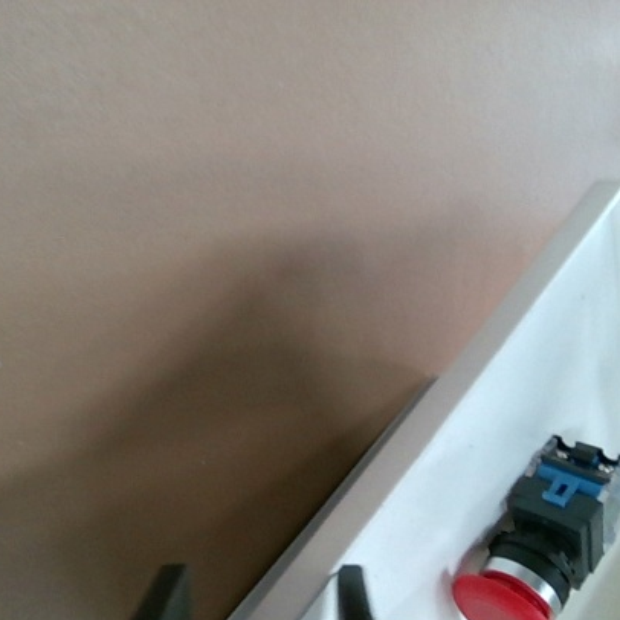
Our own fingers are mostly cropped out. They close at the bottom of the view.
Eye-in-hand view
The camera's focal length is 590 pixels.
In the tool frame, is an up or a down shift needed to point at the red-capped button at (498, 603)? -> Go down.
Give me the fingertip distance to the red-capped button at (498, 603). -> 3.7 inches, roughly.
